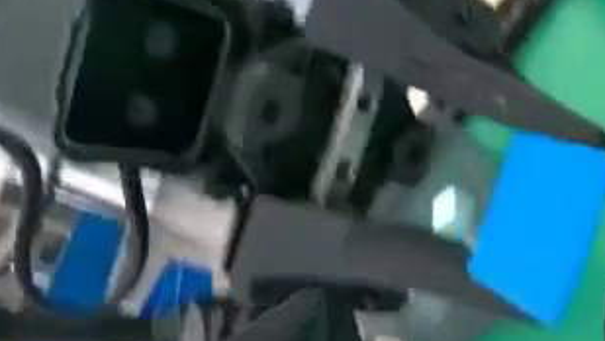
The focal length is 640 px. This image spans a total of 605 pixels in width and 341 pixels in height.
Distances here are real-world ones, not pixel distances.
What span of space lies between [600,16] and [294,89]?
41.8cm

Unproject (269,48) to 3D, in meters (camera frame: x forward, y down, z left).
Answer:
(0.179, -0.033, 0.008)

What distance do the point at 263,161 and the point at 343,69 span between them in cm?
3.4

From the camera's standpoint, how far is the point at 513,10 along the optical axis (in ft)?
1.959

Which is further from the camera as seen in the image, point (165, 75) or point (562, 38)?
point (562, 38)

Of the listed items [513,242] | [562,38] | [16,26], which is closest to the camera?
[513,242]

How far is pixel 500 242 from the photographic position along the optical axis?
0.363ft

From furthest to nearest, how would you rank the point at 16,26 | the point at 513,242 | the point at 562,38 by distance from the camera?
the point at 562,38 > the point at 16,26 > the point at 513,242

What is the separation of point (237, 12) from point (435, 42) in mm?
60

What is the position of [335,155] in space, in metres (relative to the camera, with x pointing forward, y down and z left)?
(0.185, -0.004, -0.010)

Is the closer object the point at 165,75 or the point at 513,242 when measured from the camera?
the point at 513,242

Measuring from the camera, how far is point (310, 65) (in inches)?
6.94

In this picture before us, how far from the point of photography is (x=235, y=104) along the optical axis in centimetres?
17.7

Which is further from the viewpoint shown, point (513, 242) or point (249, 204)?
point (249, 204)

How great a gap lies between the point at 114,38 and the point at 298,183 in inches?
2.44

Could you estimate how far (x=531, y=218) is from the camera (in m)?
0.107

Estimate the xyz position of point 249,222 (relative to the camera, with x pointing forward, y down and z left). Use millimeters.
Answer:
(165, 13, 13)

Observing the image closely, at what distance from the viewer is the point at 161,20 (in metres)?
0.163

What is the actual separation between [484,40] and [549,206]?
0.283 feet

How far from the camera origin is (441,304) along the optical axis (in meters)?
0.457

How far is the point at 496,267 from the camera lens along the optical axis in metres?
0.110

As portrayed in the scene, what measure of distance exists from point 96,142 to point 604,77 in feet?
1.376

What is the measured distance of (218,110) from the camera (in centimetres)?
17.8
